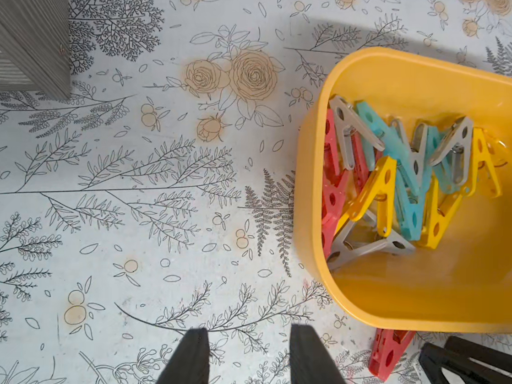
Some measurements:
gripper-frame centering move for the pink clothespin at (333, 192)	right by 6.8 cm / down by 3.5 cm
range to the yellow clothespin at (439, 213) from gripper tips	22.9 cm
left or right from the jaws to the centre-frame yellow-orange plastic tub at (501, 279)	right
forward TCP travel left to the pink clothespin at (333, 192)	13.4 cm
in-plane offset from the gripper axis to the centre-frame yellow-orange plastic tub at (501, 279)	right by 22.4 cm / down by 11.8 cm
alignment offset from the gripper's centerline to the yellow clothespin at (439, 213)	right by 16.3 cm / down by 6.2 cm
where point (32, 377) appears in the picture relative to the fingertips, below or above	below
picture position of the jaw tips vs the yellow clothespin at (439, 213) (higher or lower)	lower
